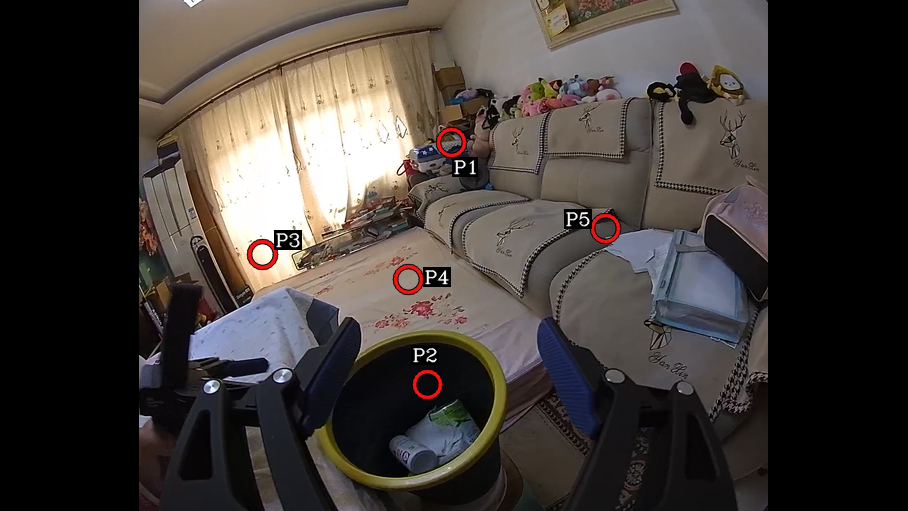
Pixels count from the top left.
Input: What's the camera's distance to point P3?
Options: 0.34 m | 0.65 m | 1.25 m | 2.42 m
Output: 2.42 m
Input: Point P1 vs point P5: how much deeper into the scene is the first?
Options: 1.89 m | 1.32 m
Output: 1.32 m
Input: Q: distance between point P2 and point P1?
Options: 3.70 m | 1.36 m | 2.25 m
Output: 2.25 m
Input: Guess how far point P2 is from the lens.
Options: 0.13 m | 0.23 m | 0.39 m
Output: 0.39 m
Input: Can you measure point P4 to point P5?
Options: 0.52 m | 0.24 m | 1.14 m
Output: 1.14 m
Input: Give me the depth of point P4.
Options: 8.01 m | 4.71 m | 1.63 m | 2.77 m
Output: 1.63 m
